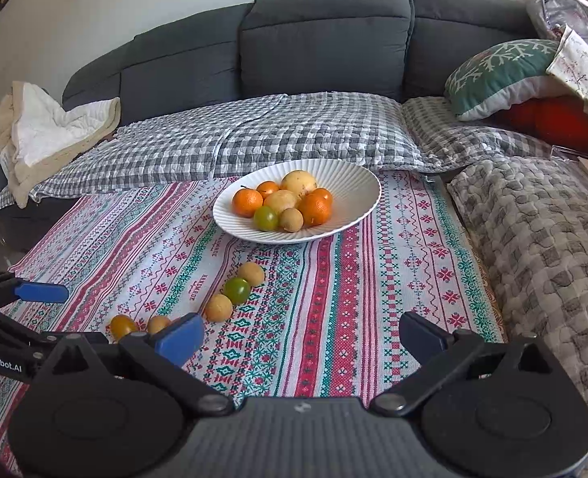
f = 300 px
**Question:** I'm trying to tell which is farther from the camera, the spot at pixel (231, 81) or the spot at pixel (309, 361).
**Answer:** the spot at pixel (231, 81)

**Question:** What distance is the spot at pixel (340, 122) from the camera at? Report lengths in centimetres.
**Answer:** 55.4 cm

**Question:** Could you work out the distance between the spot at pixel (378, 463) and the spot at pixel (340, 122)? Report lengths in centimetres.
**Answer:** 58.4 cm

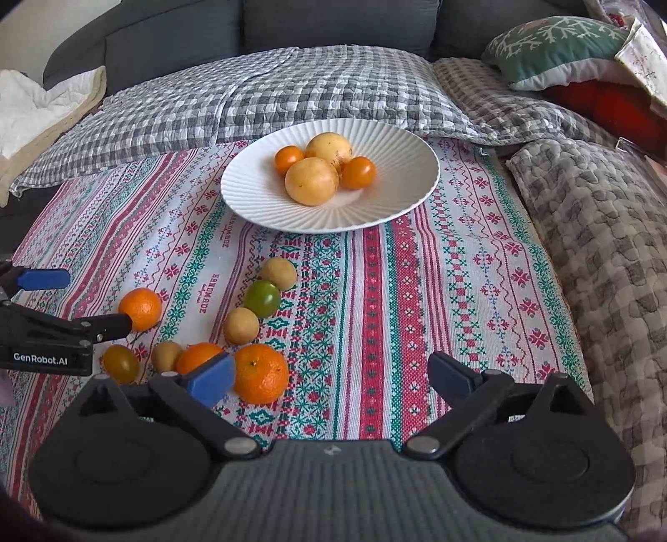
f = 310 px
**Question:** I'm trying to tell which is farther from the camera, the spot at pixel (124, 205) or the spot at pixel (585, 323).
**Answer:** the spot at pixel (124, 205)

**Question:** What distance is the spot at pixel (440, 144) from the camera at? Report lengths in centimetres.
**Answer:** 35.9 cm

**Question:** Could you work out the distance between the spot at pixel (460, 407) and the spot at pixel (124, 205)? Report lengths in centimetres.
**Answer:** 44.0 cm

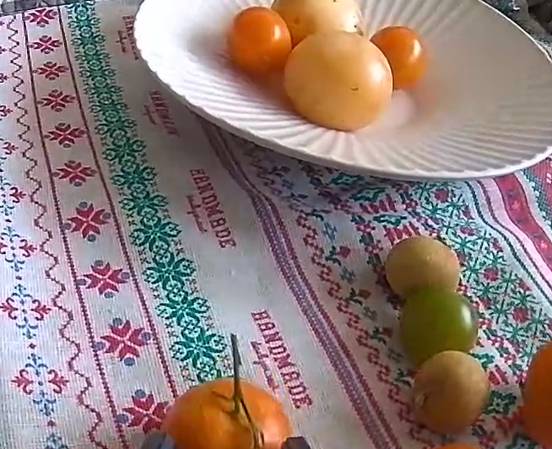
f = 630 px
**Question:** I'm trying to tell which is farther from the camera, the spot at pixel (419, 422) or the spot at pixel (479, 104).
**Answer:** the spot at pixel (479, 104)

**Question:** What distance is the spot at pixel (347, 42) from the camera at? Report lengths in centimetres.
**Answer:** 27.6 cm

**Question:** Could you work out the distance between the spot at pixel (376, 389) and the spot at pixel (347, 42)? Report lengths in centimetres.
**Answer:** 15.5 cm

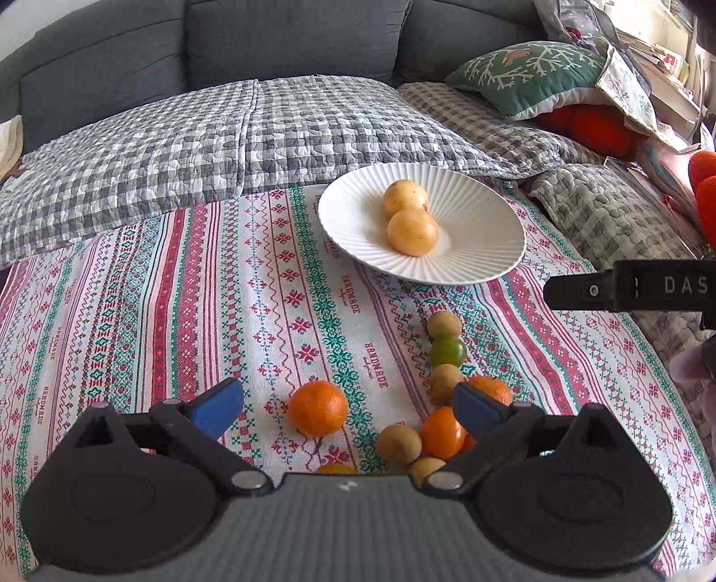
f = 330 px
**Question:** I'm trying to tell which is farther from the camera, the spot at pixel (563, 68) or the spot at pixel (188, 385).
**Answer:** the spot at pixel (563, 68)

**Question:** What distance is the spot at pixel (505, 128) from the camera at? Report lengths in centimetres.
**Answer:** 48.0 cm

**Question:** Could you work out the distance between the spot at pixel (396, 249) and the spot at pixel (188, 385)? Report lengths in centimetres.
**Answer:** 22.2 cm

